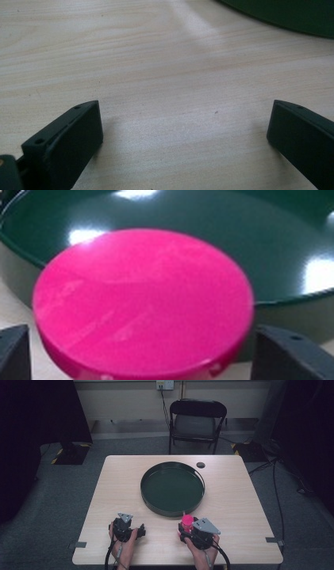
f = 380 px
Operator: Which is nearer to us in this shot, the surface at (273, 248) or the surface at (172, 255)?
Robot: the surface at (172, 255)
Operator: What distance is there between the surface at (18, 316) and the surface at (46, 217)? Give it in cm. A rough figure will do.
Robot: 12 cm
Operator: What distance is the surface at (190, 283) from the camera at? Give it in cm. A rough figure will do.
Robot: 8 cm
Operator: how about the surface at (46, 217), is it farther than 70 cm from the camera
Return a boolean.
Robot: false
Operator: How much distance separates the camera from the surface at (18, 316)? Give it in cm. A rough figure will do.
Robot: 23 cm
Operator: Quick one: depth of the surface at (327, 257)? Give it in cm. A rough figure will do.
Robot: 29 cm
Operator: How far is the surface at (294, 190) from me, looking through this camera? Give it in cm. A rough figure will do.
Robot: 37 cm
